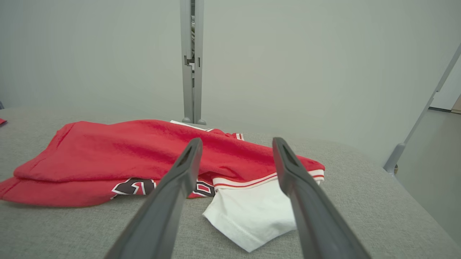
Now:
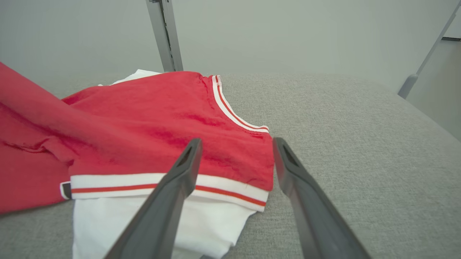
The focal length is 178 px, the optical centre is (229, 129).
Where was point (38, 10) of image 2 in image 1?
[92, 58]
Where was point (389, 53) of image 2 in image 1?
[379, 124]
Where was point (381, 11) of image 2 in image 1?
[369, 91]
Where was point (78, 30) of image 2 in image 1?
[121, 77]
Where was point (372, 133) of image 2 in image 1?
[350, 197]
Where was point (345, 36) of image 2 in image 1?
[339, 108]
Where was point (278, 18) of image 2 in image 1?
[284, 89]
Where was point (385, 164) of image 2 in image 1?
[357, 222]
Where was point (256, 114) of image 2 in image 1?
hidden
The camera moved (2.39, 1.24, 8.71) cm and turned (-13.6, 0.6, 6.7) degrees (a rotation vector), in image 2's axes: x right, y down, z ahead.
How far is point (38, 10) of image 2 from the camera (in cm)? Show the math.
Match in image 1: (92, 58)
Lens distortion: too large to triangulate
Depth by eye ≈ 54.2 cm
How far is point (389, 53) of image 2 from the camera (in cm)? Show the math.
Match in image 1: (379, 124)
Lens distortion: too large to triangulate
Depth by eye ≈ 64.1 cm
